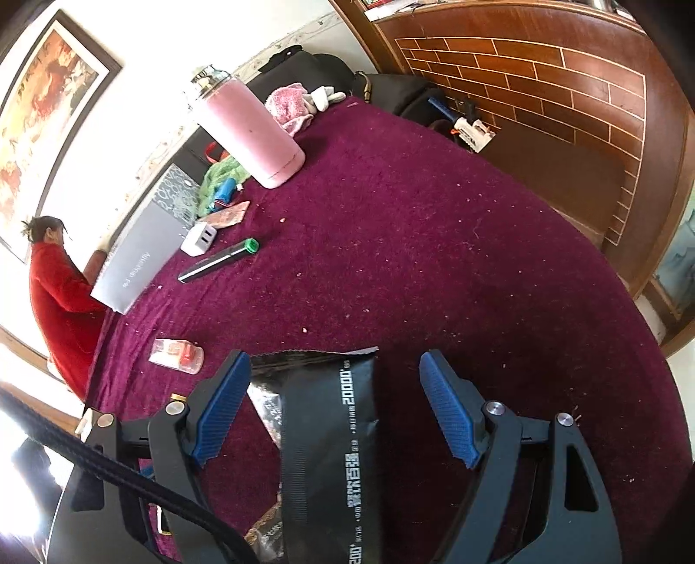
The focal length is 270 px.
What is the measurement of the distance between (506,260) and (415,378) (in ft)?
0.25

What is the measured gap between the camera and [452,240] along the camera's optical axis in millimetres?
142

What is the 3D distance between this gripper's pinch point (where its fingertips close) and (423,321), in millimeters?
48

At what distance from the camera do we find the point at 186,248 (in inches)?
12.91

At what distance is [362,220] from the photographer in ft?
0.63

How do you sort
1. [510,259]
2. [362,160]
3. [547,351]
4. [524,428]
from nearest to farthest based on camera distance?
[524,428], [547,351], [510,259], [362,160]

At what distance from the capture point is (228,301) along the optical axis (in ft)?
0.78

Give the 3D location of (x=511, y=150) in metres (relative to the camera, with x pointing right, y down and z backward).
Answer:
(0.422, -0.321, -0.474)

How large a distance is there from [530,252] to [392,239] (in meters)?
0.09

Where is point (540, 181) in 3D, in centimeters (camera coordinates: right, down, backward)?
(42.6, -21.4, -39.8)

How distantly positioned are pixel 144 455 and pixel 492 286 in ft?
0.53

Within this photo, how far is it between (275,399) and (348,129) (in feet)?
0.94

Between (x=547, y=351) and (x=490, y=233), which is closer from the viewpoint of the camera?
(x=547, y=351)

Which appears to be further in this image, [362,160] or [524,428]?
[362,160]

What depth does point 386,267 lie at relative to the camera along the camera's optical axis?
0.522 feet

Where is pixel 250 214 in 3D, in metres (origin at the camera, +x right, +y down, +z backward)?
(-0.100, -0.085, -0.304)

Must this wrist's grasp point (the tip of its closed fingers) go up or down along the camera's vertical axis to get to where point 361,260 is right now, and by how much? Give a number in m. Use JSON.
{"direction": "up", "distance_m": 0.052}

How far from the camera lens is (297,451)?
9.5 cm

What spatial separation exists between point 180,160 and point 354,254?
1449mm

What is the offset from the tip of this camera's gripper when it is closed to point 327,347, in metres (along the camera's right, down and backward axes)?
(-0.005, 0.000, -0.025)

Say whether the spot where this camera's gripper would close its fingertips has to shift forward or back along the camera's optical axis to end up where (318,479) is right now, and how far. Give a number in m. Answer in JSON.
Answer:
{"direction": "back", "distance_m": 0.043}

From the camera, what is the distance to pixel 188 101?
0.21 metres

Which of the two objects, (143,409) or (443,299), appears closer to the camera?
(443,299)

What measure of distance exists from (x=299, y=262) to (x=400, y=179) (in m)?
0.10

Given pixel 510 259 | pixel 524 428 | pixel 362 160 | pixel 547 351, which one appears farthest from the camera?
pixel 362 160

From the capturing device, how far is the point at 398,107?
2.620 feet

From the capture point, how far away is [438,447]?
0.310 feet
